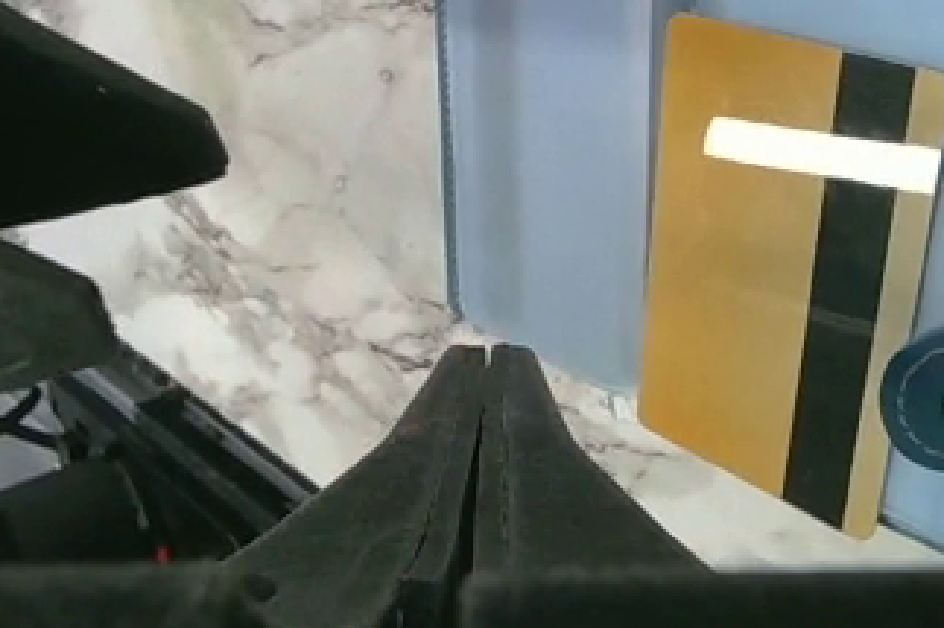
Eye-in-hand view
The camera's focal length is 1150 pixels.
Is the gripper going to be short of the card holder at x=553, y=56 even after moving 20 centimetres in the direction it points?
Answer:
No.
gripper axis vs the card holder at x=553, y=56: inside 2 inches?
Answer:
Yes.
